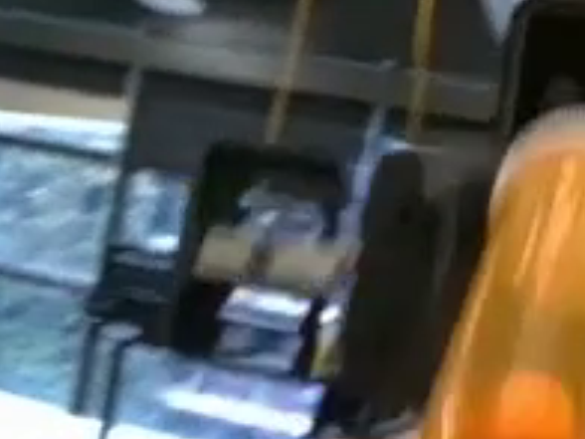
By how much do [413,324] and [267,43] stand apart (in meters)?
4.742

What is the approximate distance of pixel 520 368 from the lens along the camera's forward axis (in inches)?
4.04

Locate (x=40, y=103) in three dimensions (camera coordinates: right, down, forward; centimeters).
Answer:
(-123.3, -55.7, 508.2)

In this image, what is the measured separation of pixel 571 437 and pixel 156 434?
4681 millimetres

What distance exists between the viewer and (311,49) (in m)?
4.826

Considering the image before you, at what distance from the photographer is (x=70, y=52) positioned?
5.085m

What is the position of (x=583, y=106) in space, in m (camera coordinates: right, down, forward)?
(0.074, -0.028, 0.243)

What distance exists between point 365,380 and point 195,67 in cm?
480.2

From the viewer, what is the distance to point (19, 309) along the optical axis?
485.6 centimetres

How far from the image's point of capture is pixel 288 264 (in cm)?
22.8

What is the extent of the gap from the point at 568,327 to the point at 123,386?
15.453 ft

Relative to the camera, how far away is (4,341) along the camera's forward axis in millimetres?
4852

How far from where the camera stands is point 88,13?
16.732ft

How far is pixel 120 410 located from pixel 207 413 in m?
0.428

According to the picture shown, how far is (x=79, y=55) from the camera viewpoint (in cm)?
506.2

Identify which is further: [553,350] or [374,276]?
[374,276]

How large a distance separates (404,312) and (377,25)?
4682 mm

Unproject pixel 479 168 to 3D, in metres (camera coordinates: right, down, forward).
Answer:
(0.039, -0.010, 0.199)

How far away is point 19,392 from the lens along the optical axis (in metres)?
4.782
